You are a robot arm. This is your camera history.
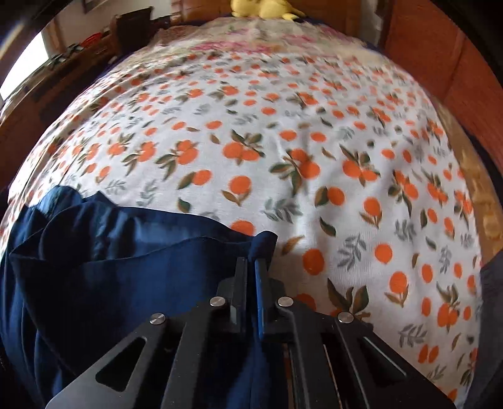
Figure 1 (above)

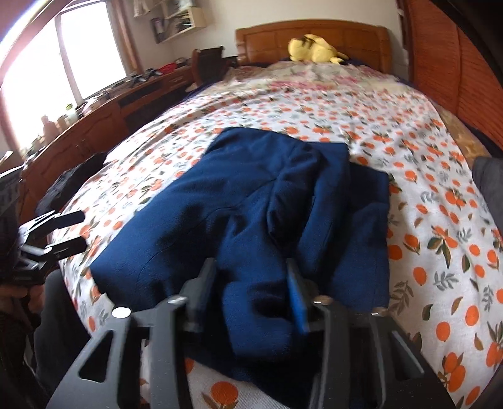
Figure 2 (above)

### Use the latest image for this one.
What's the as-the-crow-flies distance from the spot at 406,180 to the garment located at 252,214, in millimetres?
273

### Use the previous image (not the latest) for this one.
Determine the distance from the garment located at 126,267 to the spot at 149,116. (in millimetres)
277

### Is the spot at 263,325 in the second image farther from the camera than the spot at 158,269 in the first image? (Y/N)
N

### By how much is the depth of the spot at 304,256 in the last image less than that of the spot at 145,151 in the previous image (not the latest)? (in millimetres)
99

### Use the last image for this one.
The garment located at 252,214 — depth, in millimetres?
148

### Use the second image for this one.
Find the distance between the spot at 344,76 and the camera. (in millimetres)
882

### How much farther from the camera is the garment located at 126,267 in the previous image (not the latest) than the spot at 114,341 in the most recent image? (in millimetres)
77

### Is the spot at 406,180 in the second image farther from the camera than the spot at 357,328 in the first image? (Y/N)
Y

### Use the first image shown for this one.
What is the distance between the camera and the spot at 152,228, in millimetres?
146

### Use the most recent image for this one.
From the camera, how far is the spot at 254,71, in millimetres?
1202

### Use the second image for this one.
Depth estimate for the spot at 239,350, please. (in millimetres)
78

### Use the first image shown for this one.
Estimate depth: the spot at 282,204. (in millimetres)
173

